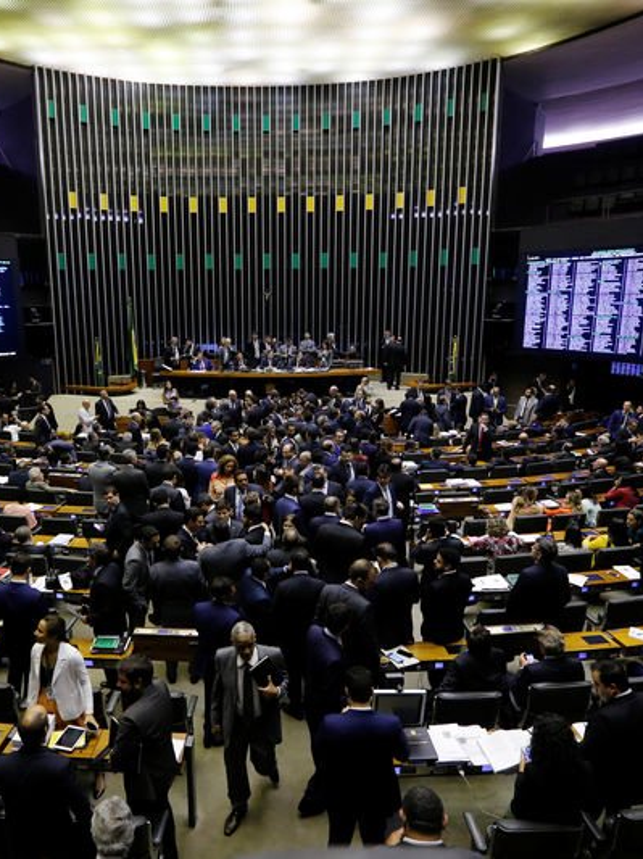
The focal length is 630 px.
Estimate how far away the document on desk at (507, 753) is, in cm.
358.0
